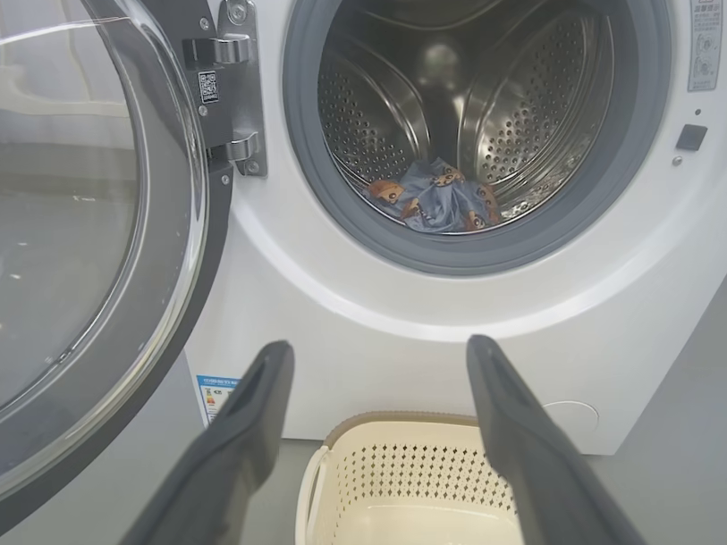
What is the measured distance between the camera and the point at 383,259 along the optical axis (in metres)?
0.45

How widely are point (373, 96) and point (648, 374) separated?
0.54m

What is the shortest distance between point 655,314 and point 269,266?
1.329 ft

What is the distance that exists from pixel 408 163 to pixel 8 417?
607mm

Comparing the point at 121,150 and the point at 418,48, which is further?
the point at 418,48

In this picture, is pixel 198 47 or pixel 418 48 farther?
pixel 418 48

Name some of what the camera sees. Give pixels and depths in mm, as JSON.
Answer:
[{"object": "steel drum", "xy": [445, 84], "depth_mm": 670}]

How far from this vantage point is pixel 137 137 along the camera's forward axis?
26.2 centimetres

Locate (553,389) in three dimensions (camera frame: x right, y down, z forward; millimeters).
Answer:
(228, 142, 513)

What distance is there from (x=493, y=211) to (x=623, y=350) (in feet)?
0.71

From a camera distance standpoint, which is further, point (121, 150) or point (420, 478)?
point (420, 478)

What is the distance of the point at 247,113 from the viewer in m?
0.36

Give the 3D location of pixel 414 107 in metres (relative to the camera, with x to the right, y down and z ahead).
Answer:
(0.080, -0.259, 0.686)

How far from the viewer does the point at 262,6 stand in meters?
0.33

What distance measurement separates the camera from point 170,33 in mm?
268

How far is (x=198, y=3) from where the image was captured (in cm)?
28.4

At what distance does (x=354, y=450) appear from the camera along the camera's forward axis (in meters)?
0.50

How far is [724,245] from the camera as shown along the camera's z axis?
0.40 meters
